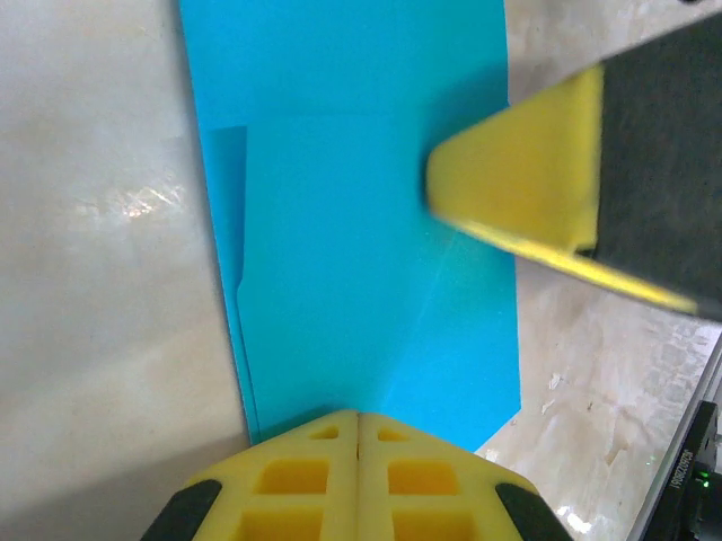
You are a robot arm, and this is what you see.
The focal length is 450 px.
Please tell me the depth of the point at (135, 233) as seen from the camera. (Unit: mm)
66
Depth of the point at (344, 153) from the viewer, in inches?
3.5
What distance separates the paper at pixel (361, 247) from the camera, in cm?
9.5
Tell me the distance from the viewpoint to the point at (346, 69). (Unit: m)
0.089
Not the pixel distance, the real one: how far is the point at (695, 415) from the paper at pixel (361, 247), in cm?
41.5
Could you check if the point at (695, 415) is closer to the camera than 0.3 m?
no
